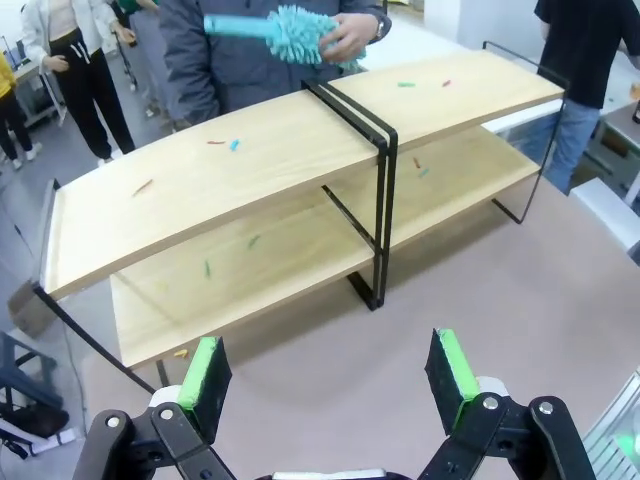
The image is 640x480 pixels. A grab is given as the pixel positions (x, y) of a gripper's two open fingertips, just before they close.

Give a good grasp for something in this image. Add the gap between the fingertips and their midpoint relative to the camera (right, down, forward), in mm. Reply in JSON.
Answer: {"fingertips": [[327, 124], [378, 111]], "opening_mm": 72, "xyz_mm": [43, -161, 437]}

